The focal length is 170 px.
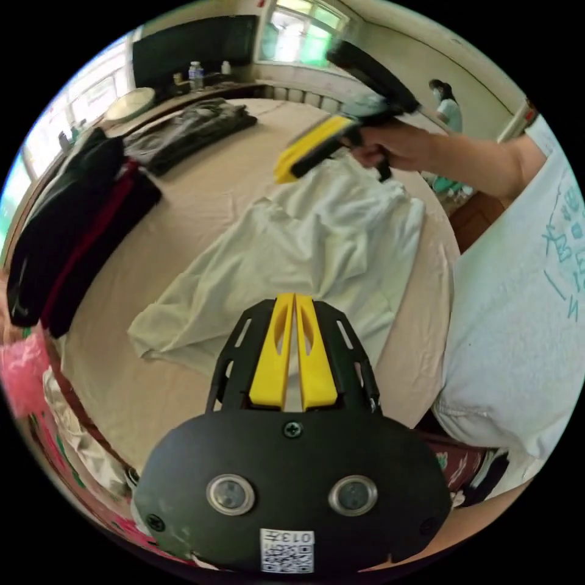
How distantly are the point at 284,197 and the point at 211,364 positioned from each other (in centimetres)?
29.2

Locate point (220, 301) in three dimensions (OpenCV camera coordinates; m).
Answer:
(-0.096, 0.006, 0.212)

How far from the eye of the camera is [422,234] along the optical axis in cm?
33.7

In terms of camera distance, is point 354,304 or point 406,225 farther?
point 406,225

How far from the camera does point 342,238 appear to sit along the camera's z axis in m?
0.264

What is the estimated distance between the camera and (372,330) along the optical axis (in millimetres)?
231

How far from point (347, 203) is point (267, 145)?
276 mm

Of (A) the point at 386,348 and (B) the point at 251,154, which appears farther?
(B) the point at 251,154

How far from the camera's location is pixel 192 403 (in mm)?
172

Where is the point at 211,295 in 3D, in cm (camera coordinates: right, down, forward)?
(-11.0, -0.2, 21.1)

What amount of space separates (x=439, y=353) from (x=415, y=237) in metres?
0.251

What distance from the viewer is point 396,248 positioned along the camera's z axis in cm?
28.9

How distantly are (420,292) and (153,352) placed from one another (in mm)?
456

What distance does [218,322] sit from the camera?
0.671 ft

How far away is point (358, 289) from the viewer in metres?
0.247

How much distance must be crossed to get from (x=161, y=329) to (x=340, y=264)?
26.5cm

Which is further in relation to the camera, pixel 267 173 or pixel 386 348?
pixel 267 173

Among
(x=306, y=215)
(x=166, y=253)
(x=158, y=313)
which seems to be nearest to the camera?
(x=158, y=313)

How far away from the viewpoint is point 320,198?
0.957ft

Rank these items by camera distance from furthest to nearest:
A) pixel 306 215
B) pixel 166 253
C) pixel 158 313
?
1. pixel 306 215
2. pixel 166 253
3. pixel 158 313

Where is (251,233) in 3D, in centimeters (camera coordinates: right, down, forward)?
(-6.7, -10.0, 25.2)

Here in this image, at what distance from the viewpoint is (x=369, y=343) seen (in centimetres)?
22.7

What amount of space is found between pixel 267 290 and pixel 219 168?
0.991 feet
